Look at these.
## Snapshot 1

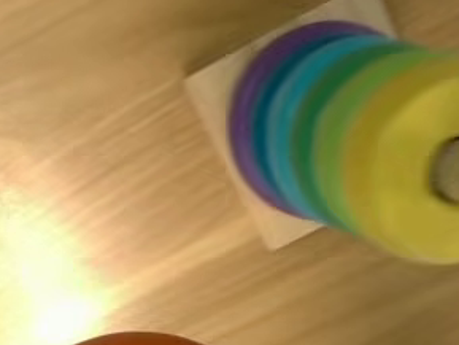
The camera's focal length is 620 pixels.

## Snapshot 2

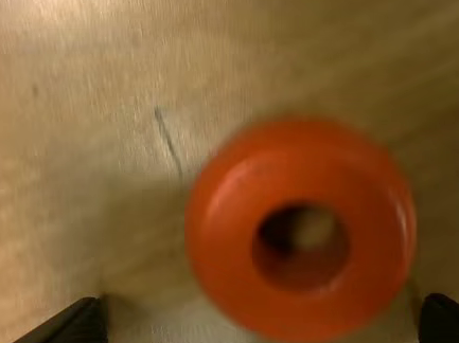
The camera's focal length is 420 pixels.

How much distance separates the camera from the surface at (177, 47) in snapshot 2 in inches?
3

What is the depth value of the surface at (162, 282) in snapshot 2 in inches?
4

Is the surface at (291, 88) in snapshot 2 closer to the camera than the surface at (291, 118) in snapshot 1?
Yes.

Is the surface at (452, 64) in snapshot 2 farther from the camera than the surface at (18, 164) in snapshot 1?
No.

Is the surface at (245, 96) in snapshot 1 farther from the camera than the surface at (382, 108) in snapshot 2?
Yes.

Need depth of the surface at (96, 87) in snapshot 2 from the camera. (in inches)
3

